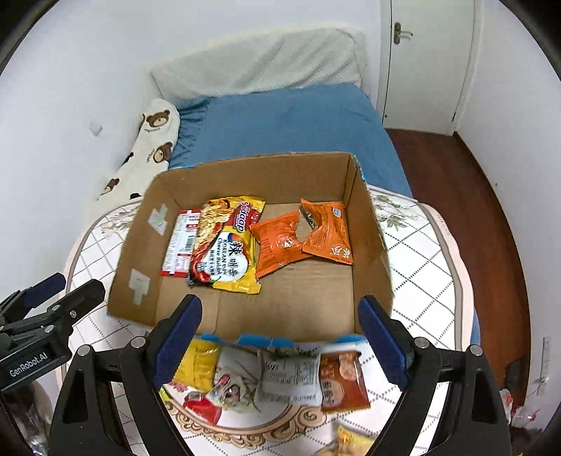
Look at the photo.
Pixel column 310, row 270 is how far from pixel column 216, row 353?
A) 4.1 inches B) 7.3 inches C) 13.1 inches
B
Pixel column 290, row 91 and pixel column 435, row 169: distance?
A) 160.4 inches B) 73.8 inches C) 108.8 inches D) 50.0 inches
D
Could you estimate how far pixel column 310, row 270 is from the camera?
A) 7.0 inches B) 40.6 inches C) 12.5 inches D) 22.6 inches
C
